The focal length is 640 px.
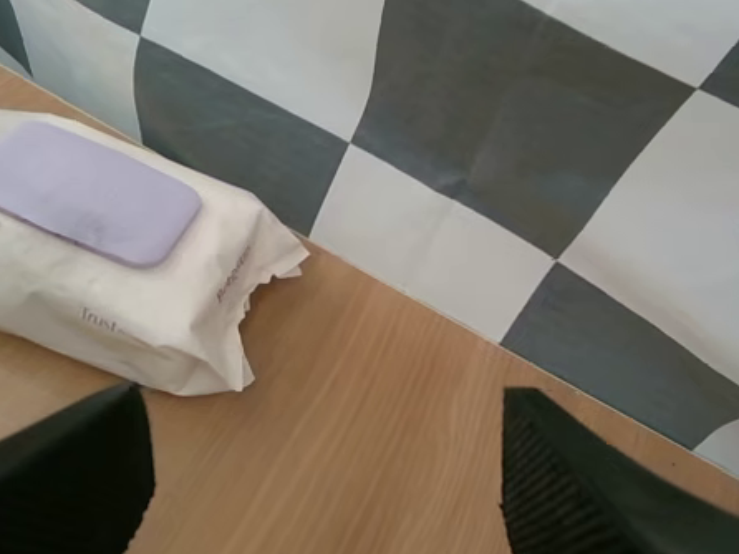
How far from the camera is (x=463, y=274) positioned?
17.52 inches

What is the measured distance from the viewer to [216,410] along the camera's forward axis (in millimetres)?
380

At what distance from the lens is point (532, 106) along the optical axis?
13.09 inches

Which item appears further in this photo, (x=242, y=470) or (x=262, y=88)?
(x=262, y=88)

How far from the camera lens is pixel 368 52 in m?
0.367

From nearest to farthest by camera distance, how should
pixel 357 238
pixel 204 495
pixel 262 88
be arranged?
pixel 204 495, pixel 262 88, pixel 357 238

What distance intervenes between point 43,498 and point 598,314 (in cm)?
37.9

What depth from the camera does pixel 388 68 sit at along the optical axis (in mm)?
367

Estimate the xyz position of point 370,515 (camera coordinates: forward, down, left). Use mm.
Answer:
(369, 133, -1)

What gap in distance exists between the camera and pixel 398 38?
0.347m

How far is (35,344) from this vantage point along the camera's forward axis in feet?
1.223

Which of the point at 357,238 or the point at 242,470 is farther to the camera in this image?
the point at 357,238

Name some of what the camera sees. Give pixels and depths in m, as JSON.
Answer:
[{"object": "pack", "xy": [65, 284], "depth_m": 0.327}]

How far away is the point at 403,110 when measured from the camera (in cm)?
38.6

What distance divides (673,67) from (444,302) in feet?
0.758

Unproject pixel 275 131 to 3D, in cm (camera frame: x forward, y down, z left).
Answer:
(43.5, -9.9, 6.3)

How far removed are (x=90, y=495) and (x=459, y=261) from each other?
360 mm

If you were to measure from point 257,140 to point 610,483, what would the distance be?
39.7cm
